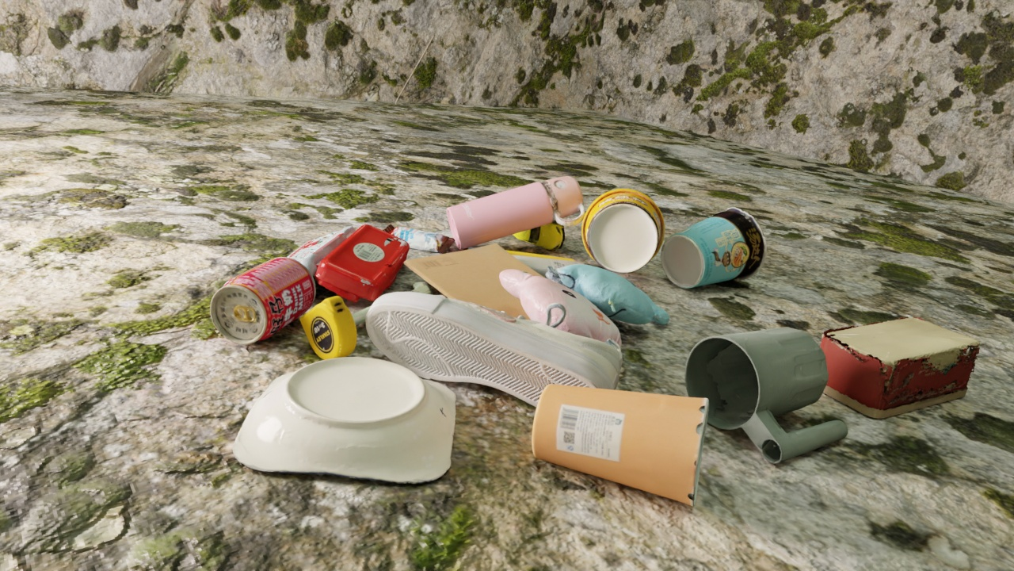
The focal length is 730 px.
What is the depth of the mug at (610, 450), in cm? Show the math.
Opposite edges: (532, 428), (701, 451)
Real size ≈ 12.8 cm
Size in pixels = sqrt((701 - 532)^2 + (451 - 428)^2) = 171 px
Distance from the camera = focal length * real size / size in pixels = 730 * 12.8 / 171 = 54.6 cm
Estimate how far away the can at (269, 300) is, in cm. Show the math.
Opposite edges: (216, 329), (308, 270)
Real size ≈ 10.9 cm
Size in pixels = sqrt((308 - 216)^2 + (329 - 270)^2) = 109 px
Distance from the camera = focal length * real size / size in pixels = 730 * 10.9 / 109 = 73.0 cm
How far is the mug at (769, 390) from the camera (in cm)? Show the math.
Opposite edges: (685, 380), (828, 380)
Real size ≈ 12.9 cm
Size in pixels = 828 - 685 = 143 px
Distance from the camera = focal length * real size / size in pixels = 730 * 12.9 / 143 = 65.9 cm
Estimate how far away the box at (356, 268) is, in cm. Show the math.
Opposite edges: (306, 242), (388, 287)
Real size ≈ 11.4 cm
Size in pixels = sqrt((388 - 306)^2 + (287 - 242)^2) = 94 px
Distance from the camera = focal length * real size / size in pixels = 730 * 11.4 / 94 = 88.5 cm
